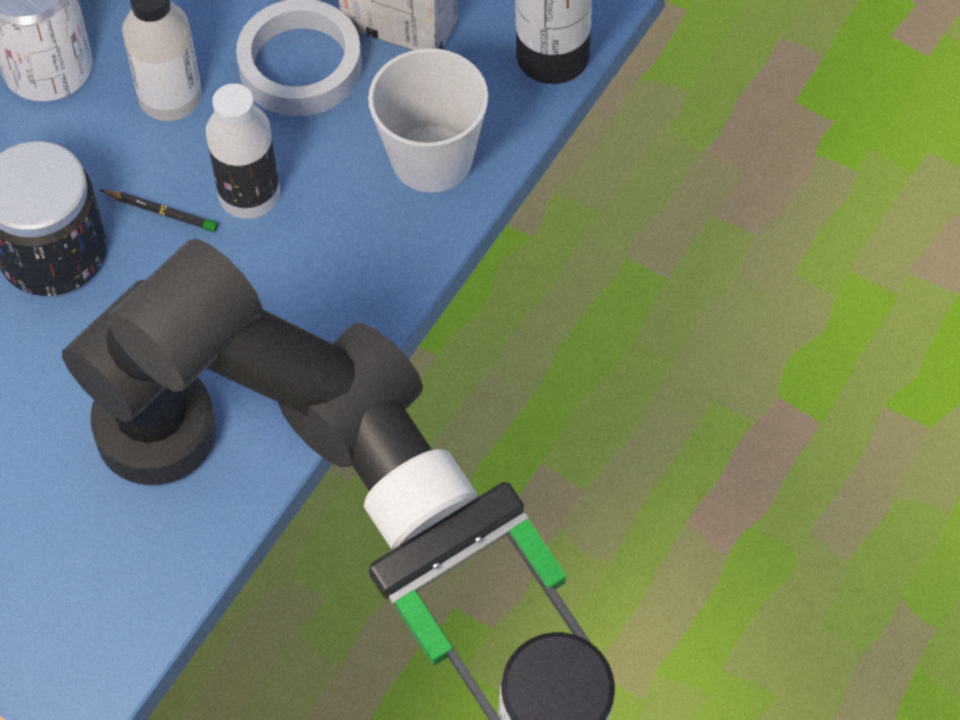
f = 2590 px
Input: For this photo, is the spot at column 461, row 578 or the pencil @ column 163, row 210 closer to the camera? Tell me briefly.
Output: I'd say the pencil @ column 163, row 210.
Input: 5 m: is the bottle @ column 242, row 154 farther than that from the camera?
Output: No
Input: Compared with the spot at column 904, row 46, is the spot at column 282, row 111 farther from the camera?
Output: No
Input: What's the camera's distance to the cup @ column 429, row 114? Tell me briefly.
Output: The camera is 2.05 m from the cup @ column 429, row 114.
